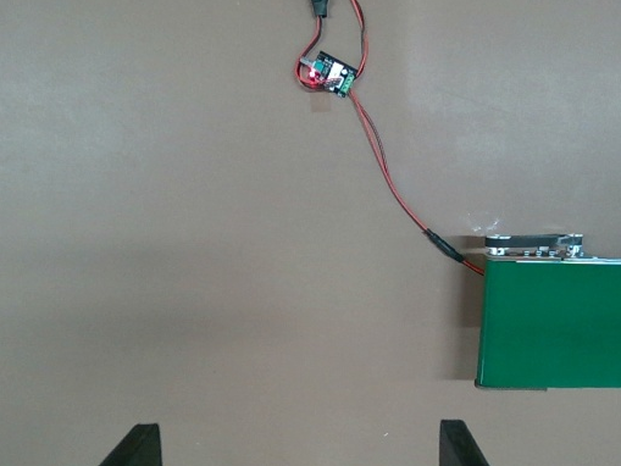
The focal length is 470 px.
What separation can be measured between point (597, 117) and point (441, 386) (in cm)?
38.3

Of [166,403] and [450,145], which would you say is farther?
[166,403]

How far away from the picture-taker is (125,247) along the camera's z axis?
596mm

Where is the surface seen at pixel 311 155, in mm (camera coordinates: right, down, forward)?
(2, -92, 572)

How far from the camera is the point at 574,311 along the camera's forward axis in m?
0.512

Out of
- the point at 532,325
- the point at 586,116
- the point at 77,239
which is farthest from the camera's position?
the point at 77,239

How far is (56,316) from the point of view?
612mm

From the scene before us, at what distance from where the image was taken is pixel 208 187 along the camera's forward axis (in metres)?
0.582

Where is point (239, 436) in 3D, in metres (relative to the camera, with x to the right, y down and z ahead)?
(-0.094, 0.272, 0.623)

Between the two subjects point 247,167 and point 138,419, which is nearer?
point 247,167

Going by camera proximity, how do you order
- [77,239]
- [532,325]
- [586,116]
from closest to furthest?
[532,325], [586,116], [77,239]

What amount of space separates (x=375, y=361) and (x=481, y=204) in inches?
9.43

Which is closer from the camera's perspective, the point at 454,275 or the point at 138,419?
the point at 454,275

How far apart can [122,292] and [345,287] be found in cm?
28.2

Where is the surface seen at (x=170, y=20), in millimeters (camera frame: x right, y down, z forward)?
(-160, -244, 559)

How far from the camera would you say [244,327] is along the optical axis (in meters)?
0.603

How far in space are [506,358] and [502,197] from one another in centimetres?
19.2

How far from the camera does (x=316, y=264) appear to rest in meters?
0.588

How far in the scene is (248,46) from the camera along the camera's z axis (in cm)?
55.9

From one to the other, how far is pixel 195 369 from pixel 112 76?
37.2cm

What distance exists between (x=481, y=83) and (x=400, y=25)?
11.6 centimetres

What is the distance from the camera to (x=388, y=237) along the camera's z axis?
0.580 m

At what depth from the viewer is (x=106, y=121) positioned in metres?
0.577
